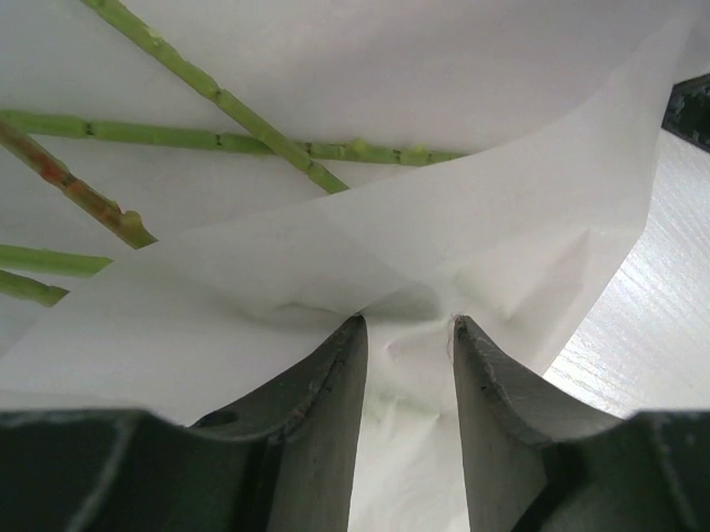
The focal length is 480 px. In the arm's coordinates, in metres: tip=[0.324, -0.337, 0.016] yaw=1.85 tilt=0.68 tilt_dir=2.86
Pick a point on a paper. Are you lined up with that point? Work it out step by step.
Paper: pixel (473, 222)
Where the gripper would land if lowered straight down: (401, 319)
Offset right in the picture ~ 0.024 m
Offset up in the picture ~ 0.030 m
Picture right, in the arm's axes = (cos(yaw), sin(yaw)) = (cos(1.85), sin(1.85)) = (-0.276, 0.961)
Picture up, in the arm's axes = (-sin(yaw), cos(yaw)) = (-0.961, -0.276)
Move = offset right * picture right + offset up * picture up = 0.024 * (-0.276, 0.961) + 0.030 * (-0.961, -0.276) = (-0.035, 0.015) m
New position = tip + move = (0.324, -0.337) + (-0.035, 0.015) = (0.289, -0.322) m
Distance to move = sqrt((-0.035)**2 + 0.015**2) = 0.038 m
Lined up (within 0.02 m)? 0.038 >= 0.02, so no
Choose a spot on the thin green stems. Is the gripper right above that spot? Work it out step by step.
Thin green stems: pixel (216, 137)
Where the gripper would land if lowered straight down: (401, 319)
Offset right in the picture ~ -0.048 m
Offset up in the picture ~ 0.058 m
Picture right, in the arm's axes = (cos(yaw), sin(yaw)) = (cos(1.85), sin(1.85)) = (-0.276, 0.961)
Picture up, in the arm's axes = (-sin(yaw), cos(yaw)) = (-0.961, -0.276)
Move = offset right * picture right + offset up * picture up = -0.048 * (-0.276, 0.961) + 0.058 * (-0.961, -0.276) = (-0.042, -0.062) m
New position = tip + move = (0.324, -0.337) + (-0.042, -0.062) = (0.282, -0.399) m
Distance to move = sqrt((-0.042)**2 + (-0.062)**2) = 0.075 m
Lined up (within 0.02 m)? 0.075 >= 0.02, so no
